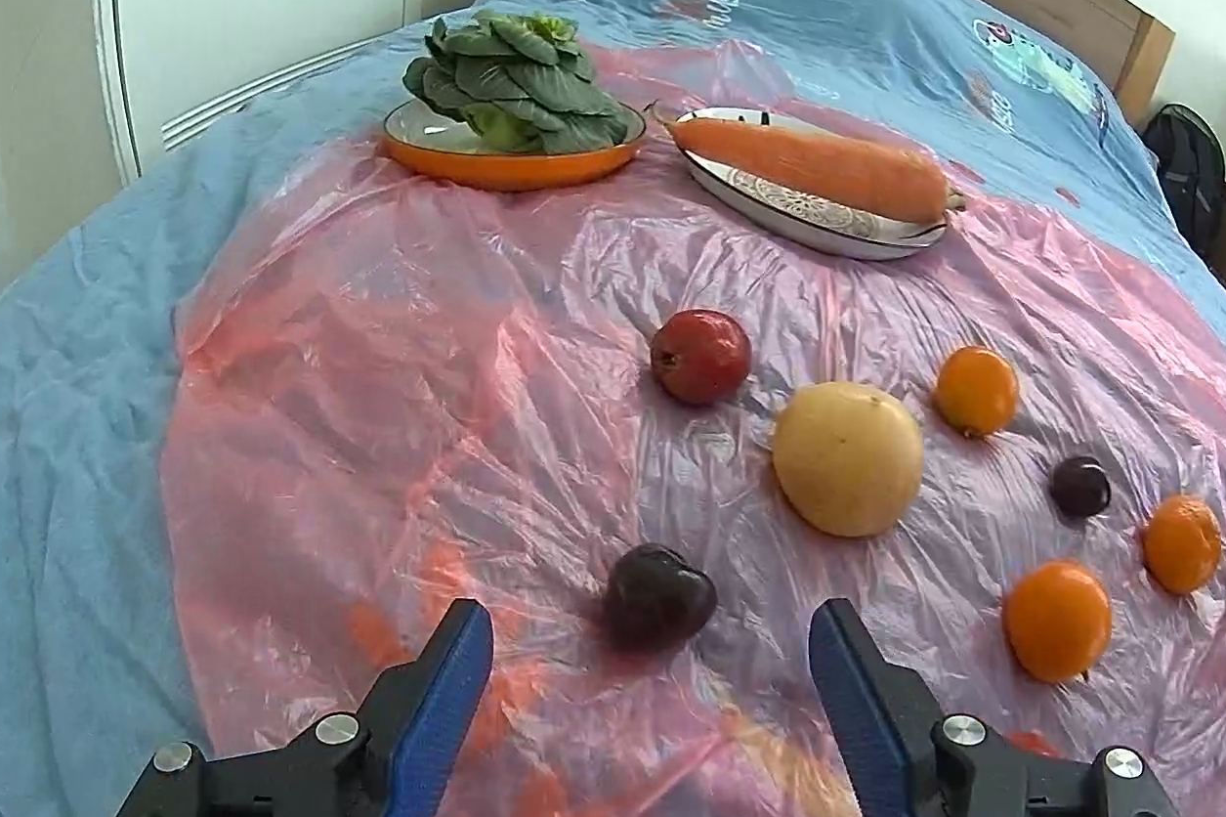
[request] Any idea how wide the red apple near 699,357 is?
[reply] Somewhere near 3.4 cm.
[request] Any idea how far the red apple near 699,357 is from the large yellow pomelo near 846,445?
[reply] ~5.8 cm
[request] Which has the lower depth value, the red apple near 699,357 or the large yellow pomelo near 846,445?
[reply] It looks like the large yellow pomelo is nearer.
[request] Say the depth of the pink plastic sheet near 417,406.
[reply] About 17.6 cm from the camera.
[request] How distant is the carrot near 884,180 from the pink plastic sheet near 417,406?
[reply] I get 30.6 cm.
